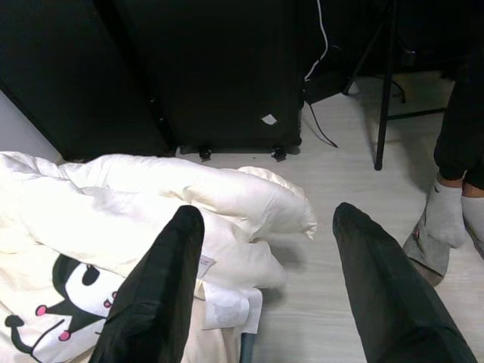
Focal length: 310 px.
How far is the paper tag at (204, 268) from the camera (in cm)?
35.6
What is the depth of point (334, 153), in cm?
107.7
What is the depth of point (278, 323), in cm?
77.1
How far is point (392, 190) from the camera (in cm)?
94.5
